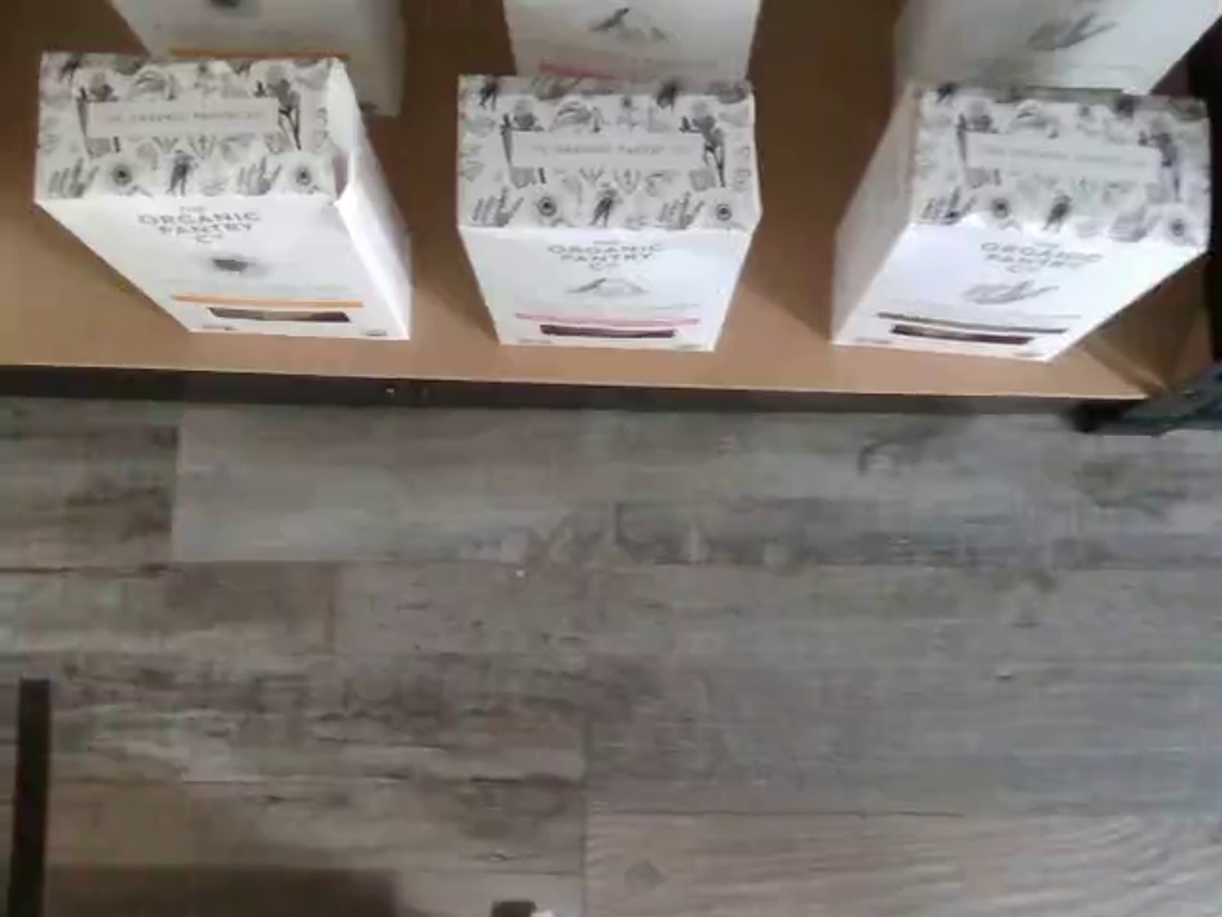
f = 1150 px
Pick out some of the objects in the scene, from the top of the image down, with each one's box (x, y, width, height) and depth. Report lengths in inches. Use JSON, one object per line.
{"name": "white cardboard box", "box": [34, 53, 377, 285], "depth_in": 18.1}
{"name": "white cardboard box", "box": [458, 76, 304, 276], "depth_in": 18.2}
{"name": "white cardboard box", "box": [834, 86, 377, 273], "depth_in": 18.1}

